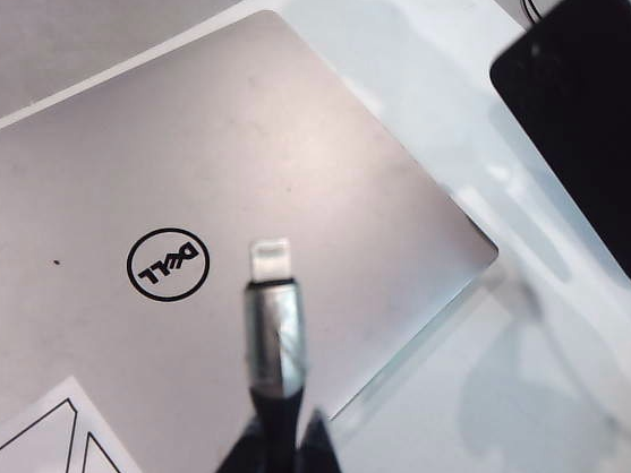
Pick the farther one: pixel (255, 122) or pixel (287, 22).
Options: pixel (255, 122) | pixel (287, 22)
pixel (287, 22)
Depth estimate for pixel (465, 269), please.
Options: 7.4cm | 30.7cm | 15.1cm | 62.5cm
30.7cm
What distance is pixel (450, 241) from the camera at?
Options: 7.5cm | 12.1cm | 31.3cm | 19.4cm
31.3cm
How far off is pixel (287, 22) from pixel (510, 189)?
Options: 20.4cm | 37.6cm
20.4cm
